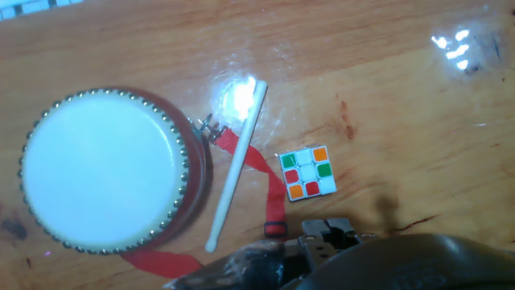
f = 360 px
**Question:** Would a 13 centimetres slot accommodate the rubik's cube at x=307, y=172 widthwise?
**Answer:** Yes

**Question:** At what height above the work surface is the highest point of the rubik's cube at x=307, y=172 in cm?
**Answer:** It reaches 5.8 centimetres.

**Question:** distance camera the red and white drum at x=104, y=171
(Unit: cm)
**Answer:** I'd estimate 35.2 centimetres.

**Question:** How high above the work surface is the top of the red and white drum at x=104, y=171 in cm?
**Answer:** It reaches 11.6 centimetres.

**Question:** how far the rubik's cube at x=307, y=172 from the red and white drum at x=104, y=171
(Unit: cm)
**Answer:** The distance is about 21.3 centimetres.

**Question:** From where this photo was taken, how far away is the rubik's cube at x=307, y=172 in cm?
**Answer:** Its depth is about 41.5 centimetres.

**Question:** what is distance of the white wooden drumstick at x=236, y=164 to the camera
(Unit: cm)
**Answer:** Estimated at 46.5 centimetres.

